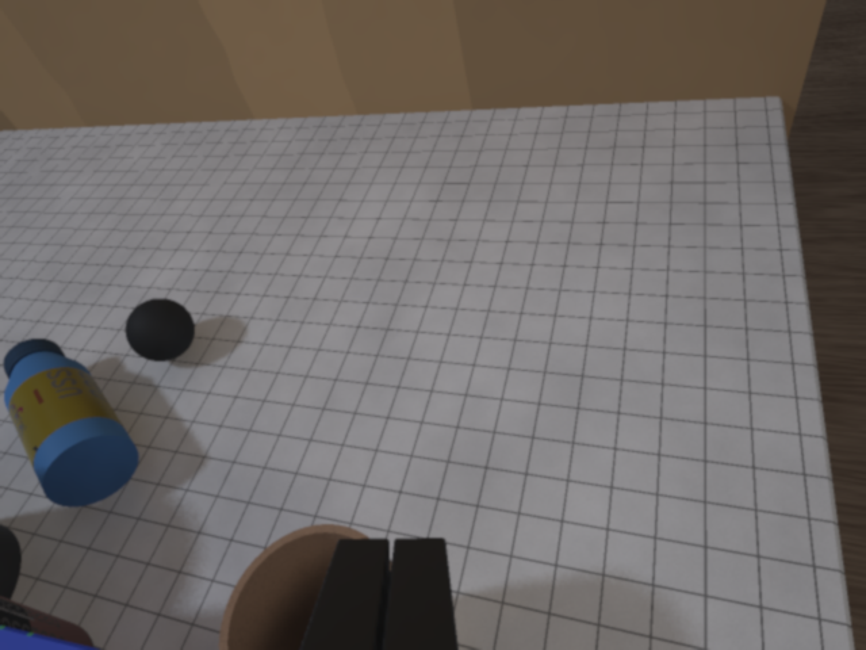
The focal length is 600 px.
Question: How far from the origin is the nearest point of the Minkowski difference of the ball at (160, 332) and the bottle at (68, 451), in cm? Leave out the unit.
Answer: 2.5

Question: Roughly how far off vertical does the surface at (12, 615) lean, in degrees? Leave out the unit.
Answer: 0

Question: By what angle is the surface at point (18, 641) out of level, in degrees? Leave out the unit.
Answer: 1

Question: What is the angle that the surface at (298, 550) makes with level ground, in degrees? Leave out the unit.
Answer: 89

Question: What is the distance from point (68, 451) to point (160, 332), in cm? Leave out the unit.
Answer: 7.9

